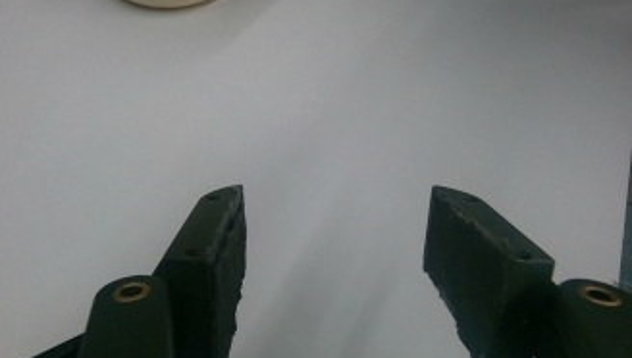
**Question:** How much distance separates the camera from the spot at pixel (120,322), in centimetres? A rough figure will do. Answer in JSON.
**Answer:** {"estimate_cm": 6}

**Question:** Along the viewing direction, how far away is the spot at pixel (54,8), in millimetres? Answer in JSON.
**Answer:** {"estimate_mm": 285}

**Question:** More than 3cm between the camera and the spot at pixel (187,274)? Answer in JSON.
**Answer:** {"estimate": true}

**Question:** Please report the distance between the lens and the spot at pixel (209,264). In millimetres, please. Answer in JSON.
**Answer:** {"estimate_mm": 73}

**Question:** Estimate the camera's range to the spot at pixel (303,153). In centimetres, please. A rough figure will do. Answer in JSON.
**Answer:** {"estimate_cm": 23}

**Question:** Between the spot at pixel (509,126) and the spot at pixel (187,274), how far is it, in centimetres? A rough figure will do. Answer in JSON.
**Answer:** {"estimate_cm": 23}

